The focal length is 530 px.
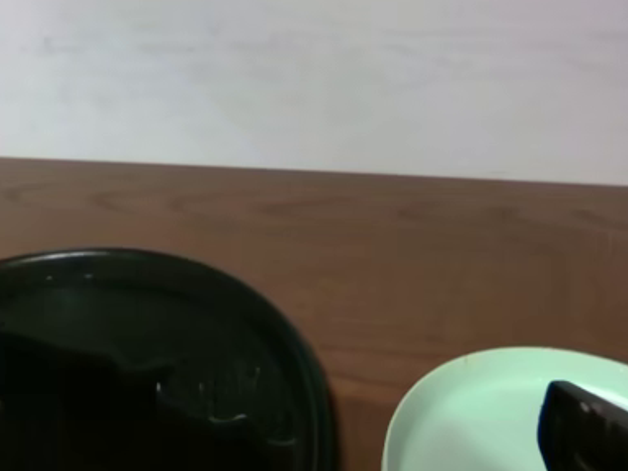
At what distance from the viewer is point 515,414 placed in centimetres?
31.4

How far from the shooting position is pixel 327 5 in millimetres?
531

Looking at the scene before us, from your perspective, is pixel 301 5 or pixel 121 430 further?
pixel 301 5

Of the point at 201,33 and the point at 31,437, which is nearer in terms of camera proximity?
the point at 31,437

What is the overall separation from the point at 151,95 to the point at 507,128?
391 mm

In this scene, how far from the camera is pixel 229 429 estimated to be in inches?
11.64

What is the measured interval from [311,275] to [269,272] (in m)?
0.035

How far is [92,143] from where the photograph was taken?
0.636 metres

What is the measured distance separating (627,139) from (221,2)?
0.435 meters

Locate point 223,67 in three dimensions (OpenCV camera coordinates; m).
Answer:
(-0.100, -0.182, 0.572)

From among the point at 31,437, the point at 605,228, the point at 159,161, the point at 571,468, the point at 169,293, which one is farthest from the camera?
the point at 159,161

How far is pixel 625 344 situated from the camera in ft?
1.219

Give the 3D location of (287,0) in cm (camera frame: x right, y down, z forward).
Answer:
(-2.8, -23.5, 53.2)

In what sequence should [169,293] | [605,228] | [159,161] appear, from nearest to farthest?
[169,293] → [605,228] → [159,161]

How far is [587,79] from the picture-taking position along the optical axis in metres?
0.542

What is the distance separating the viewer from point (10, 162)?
0.646 m

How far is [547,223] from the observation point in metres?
0.516

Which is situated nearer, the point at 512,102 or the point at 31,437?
the point at 31,437

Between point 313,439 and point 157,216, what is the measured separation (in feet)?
1.033

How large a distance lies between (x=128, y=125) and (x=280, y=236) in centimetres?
26.5

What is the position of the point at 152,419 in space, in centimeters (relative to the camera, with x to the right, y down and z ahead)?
(-9.4, 10.8, 30.1)

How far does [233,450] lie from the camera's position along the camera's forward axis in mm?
284

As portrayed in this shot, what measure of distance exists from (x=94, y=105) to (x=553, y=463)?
2.065 feet
